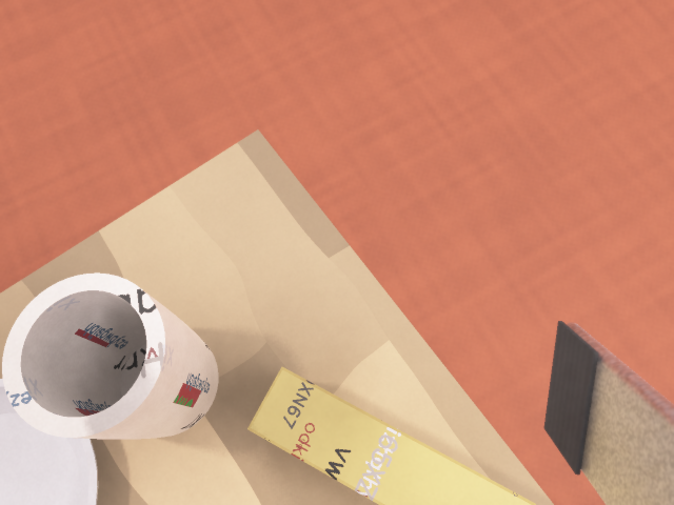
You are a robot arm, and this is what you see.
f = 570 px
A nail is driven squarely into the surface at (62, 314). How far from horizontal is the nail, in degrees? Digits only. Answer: 0
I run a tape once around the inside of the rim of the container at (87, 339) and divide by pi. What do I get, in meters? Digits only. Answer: 0.031
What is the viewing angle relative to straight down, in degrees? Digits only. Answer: 19
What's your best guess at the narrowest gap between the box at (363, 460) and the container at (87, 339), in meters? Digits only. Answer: 0.019
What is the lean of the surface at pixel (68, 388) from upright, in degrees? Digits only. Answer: 1
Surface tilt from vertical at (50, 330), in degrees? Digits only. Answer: 0
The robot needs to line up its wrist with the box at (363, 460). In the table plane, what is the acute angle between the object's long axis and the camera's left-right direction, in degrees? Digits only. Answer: 28
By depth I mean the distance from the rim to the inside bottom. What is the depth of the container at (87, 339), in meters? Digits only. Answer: 0.057
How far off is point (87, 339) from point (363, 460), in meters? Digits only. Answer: 0.086
